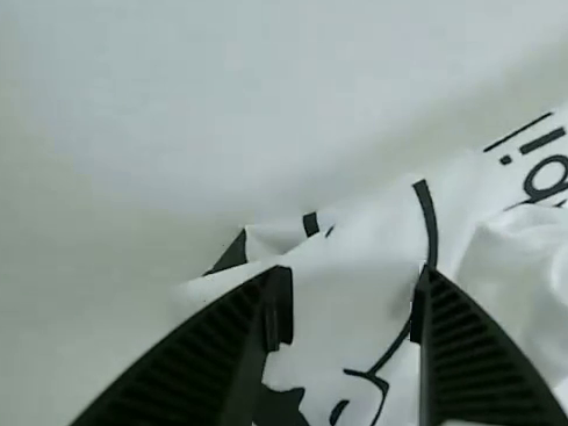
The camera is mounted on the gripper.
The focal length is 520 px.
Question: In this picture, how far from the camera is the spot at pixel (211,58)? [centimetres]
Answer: 16 centimetres

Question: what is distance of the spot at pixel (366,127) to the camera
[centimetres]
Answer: 16 centimetres

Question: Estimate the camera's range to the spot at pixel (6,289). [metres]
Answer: 0.19 metres

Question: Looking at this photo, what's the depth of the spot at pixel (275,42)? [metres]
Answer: 0.16 metres

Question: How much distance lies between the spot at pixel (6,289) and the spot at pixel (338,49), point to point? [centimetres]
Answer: 14 centimetres

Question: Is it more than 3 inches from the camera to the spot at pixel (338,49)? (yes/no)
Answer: yes

